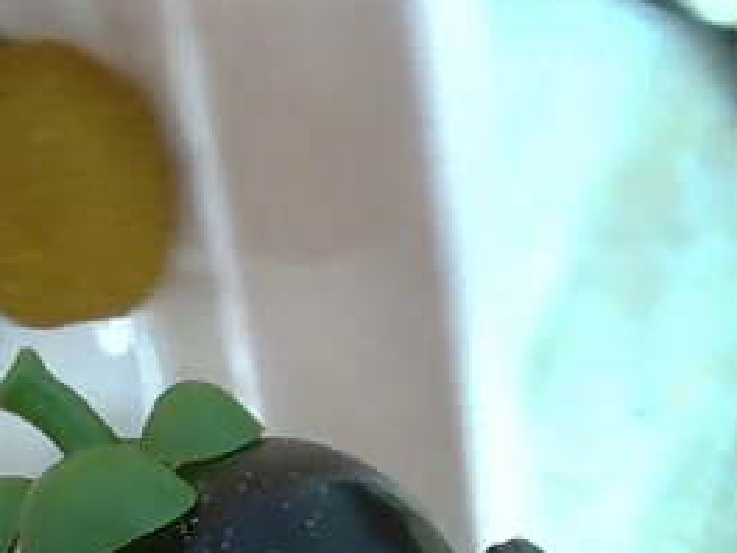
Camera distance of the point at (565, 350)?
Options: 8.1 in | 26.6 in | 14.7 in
14.7 in
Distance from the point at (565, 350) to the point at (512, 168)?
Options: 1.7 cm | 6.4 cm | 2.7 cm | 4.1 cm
6.4 cm
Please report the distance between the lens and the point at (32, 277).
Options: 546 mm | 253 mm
253 mm
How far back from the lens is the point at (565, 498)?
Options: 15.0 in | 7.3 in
15.0 in
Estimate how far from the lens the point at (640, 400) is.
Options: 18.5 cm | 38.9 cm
38.9 cm
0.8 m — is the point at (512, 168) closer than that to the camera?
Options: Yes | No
Yes
